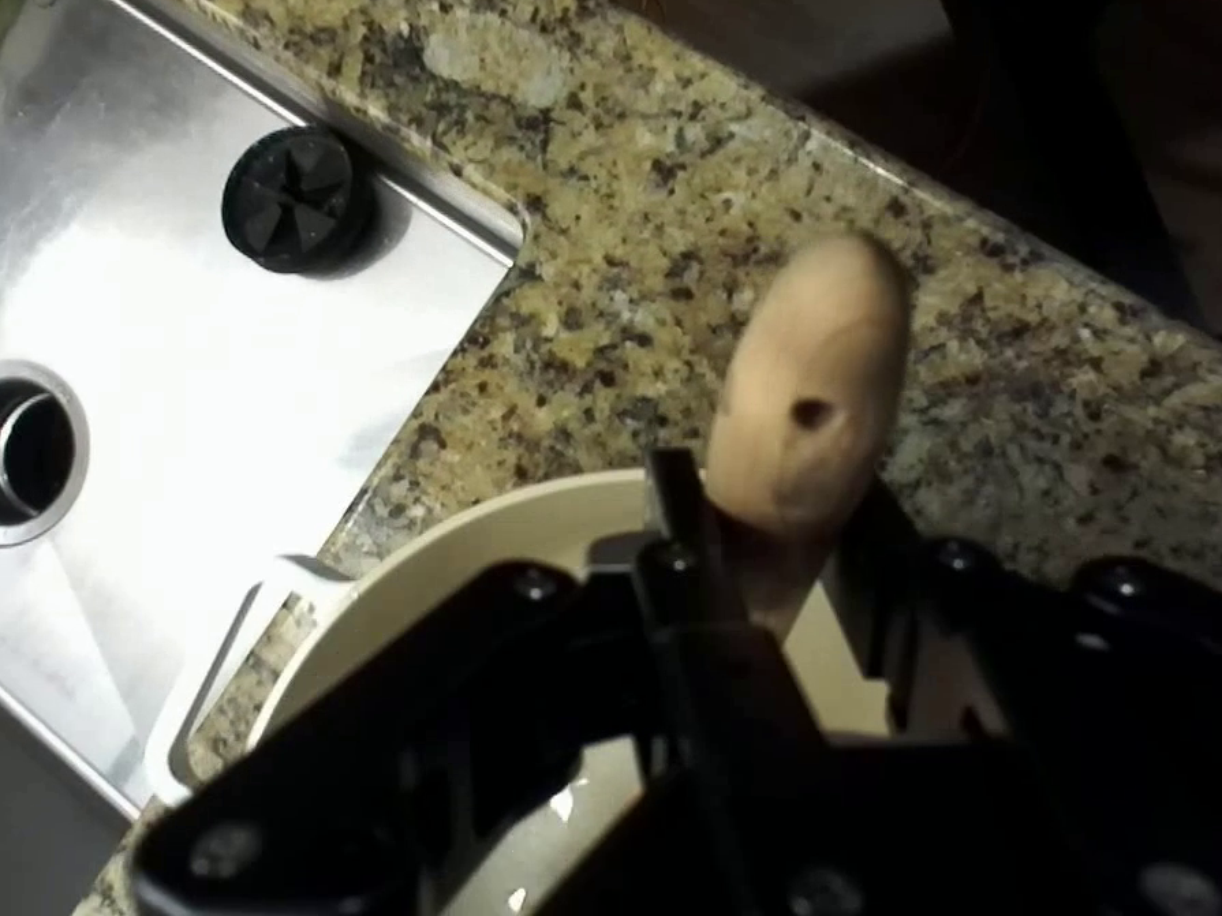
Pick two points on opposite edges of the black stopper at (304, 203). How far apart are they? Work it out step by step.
True span ≈ 8.7 cm
Edge pixels: (237, 159), (361, 242)
Apparent span = sqrt((361 - 237)^2 + (242 - 159)^2) = 149 px
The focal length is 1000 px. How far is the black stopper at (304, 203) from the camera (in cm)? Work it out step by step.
Distance = focal length * true span / apparent span = 1000 * 8.7 / 149 = 58.4 cm
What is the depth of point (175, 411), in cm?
58.9
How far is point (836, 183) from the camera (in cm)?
36.3
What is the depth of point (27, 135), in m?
0.620
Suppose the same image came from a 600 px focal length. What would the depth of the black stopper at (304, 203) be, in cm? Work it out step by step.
Distance = focal length * true span / apparent span = 600 * 8.7 / 149 = 35.0 cm
